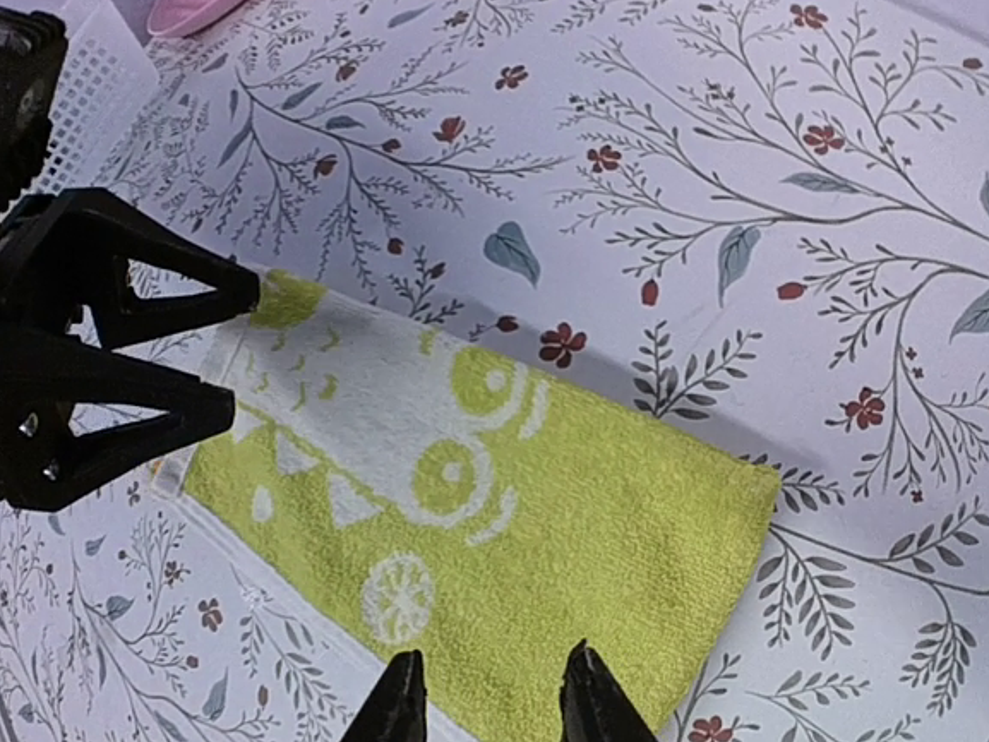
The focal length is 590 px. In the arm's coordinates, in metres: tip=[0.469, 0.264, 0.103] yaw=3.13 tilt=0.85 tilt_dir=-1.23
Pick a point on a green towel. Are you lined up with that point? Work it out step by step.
Green towel: at (473, 511)
Spot straight below the gripper: (590, 629)
Offset right in the image ≈ -0.037 m
Offset up in the image ≈ 0.039 m
Image right, in the arm's axes = (cos(yaw), sin(yaw)) = (cos(3.13), sin(3.13)) = (-1.000, 0.012)
Image up, in the arm's axes = (-sin(yaw), cos(yaw)) = (-0.012, -1.000)
Move = offset right × image right + offset up × image up = -0.037 × (-1.000, 0.012) + 0.039 × (-0.012, -1.000) = (0.037, -0.039) m
Target = tip + move = (0.469, 0.264) + (0.037, -0.039) = (0.506, 0.225) m
Distance to move = √(0.037² + (-0.039)²) = 0.054 m
Lined up (within 0.02 m)? 0.054 ≥ 0.02, so no
